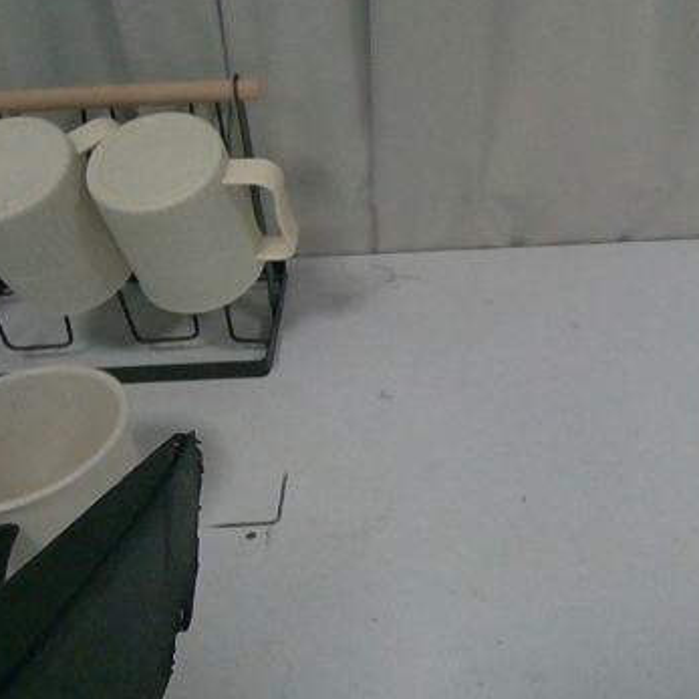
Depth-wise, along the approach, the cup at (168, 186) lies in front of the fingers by 31.3 centimeters.
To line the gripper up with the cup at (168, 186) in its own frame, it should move 14.9 centimeters left and 11.2 centimeters down.
